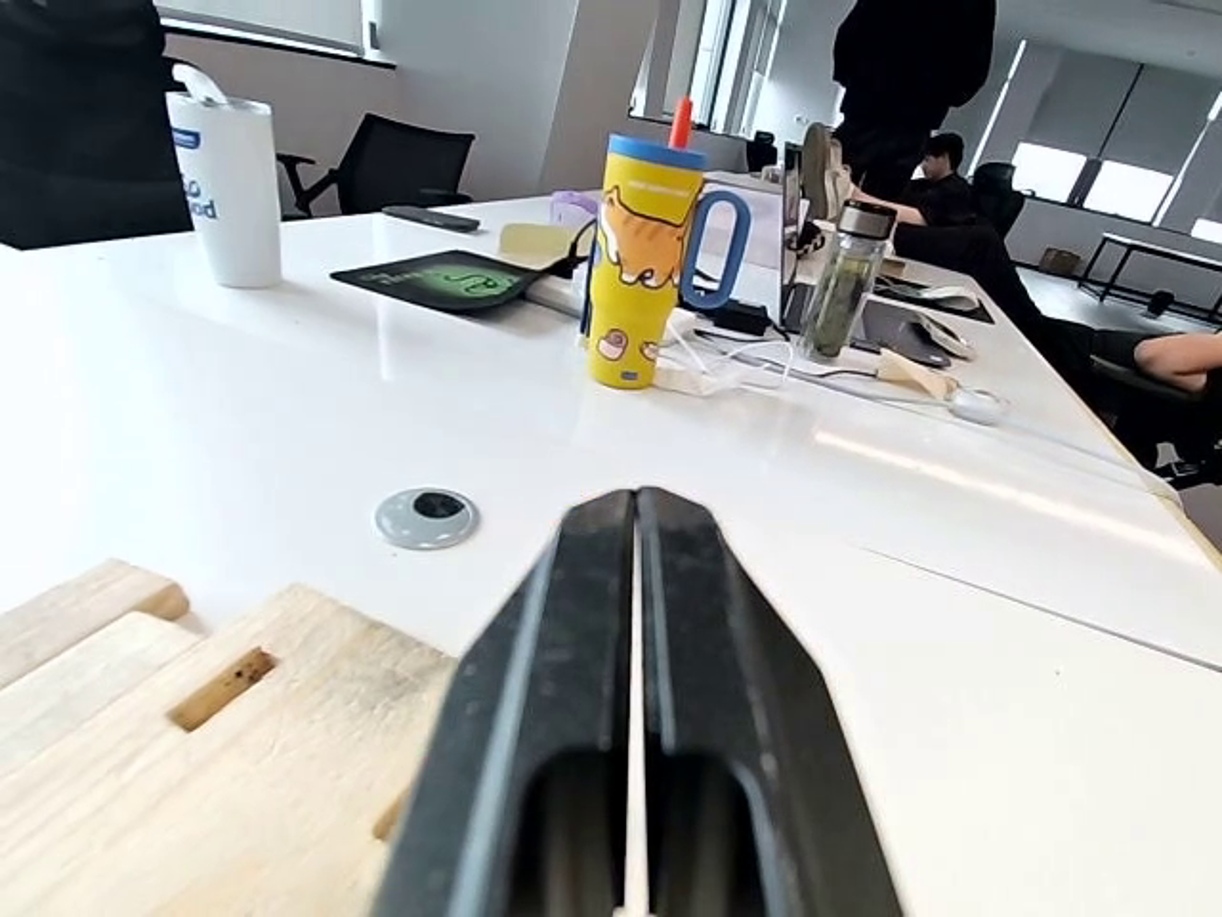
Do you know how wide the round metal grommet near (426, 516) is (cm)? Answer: 5.7 cm.
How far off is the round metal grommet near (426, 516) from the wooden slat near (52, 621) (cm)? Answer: 16.0 cm.
